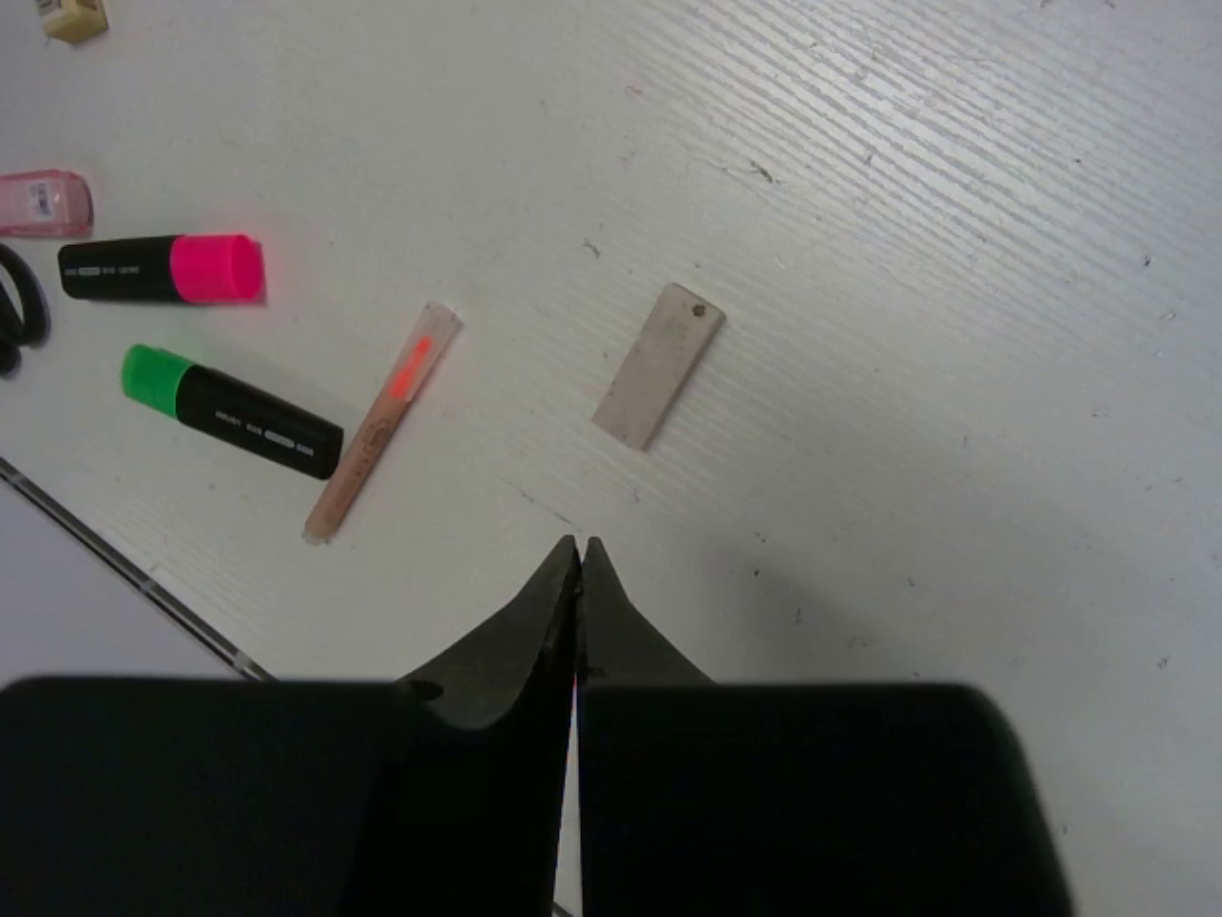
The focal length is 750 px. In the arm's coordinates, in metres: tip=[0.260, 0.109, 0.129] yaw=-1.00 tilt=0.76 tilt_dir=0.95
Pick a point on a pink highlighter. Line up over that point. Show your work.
Pink highlighter: pixel (48, 201)
Spot straight below the gripper: (706, 455)
Gap right in the picture ≈ -0.289 m
Gap up in the picture ≈ 0.096 m
Picture right, in the arm's axes = (cos(yaw), sin(yaw)) = (cos(-1.00), sin(-1.00)) = (0.540, -0.841)
Picture up, in the arm's axes = (-sin(yaw), cos(yaw)) = (0.841, 0.540)
Move = gap right * picture right + gap up * picture up = -0.289 * (0.540, -0.841) + 0.096 * (0.841, 0.540) = (-0.075, 0.295) m
Goal = tip + move = (0.260, 0.109) + (-0.075, 0.295) = (0.185, 0.404) m
Length of the move = sqrt((-0.075)^2 + 0.295^2) = 0.304 m
Lined up already (within 0.02 m)? 0.304 >= 0.02, so no
